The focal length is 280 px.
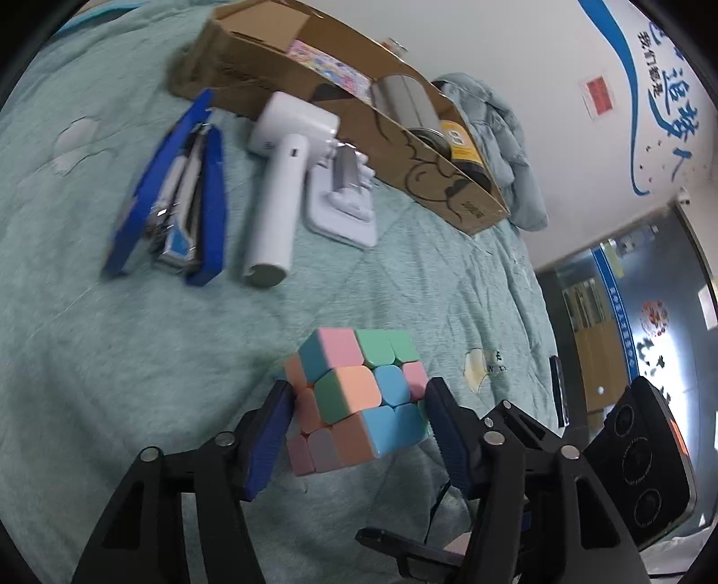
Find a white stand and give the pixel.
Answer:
(346, 198)

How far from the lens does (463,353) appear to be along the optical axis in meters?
0.275

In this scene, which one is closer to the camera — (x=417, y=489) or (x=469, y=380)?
(x=417, y=489)

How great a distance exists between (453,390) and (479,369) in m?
0.065

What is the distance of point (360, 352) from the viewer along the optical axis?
0.114 meters

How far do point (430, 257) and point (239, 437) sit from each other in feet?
0.893

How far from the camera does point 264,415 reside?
0.084 meters

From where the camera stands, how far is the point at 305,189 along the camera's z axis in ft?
0.701

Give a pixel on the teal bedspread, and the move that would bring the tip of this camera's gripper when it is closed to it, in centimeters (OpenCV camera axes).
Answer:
[134, 381], offset (-10.6, -0.2, -3.4)

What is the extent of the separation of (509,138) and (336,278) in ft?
2.232

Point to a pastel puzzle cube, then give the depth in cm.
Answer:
[360, 394], 9.9 cm

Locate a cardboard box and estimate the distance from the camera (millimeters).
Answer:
(448, 179), 293 millimeters

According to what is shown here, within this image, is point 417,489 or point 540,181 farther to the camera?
point 540,181

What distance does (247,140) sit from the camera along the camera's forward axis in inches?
7.46

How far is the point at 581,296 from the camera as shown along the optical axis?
6.238ft

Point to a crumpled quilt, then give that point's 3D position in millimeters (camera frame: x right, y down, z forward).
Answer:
(502, 134), at (374, -458, 537)

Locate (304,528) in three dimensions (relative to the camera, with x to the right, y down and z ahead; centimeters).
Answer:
(-3.1, 12.5, 12.2)

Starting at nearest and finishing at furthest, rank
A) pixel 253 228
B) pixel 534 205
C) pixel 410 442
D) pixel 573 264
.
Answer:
pixel 410 442
pixel 253 228
pixel 534 205
pixel 573 264

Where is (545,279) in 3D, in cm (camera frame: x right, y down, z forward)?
(180.8, -31.2, 222.7)

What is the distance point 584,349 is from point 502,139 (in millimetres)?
2173

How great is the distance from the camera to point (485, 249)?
424 millimetres

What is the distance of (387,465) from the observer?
0.175 meters

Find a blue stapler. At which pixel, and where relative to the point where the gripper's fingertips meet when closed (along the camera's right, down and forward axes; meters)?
[180,198], offset (-0.096, -0.096, -0.012)
